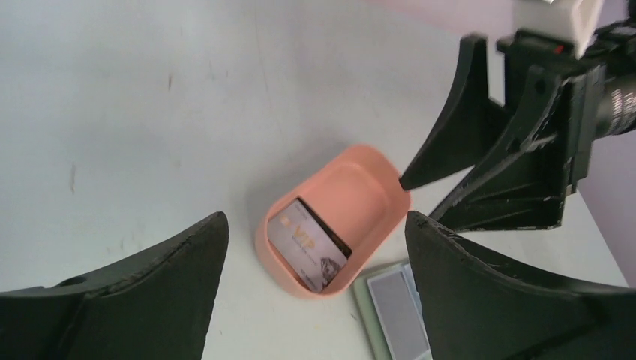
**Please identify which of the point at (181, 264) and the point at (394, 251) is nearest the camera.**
point at (181, 264)

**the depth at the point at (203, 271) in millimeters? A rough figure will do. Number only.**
117

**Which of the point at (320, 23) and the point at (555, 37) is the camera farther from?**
point at (320, 23)

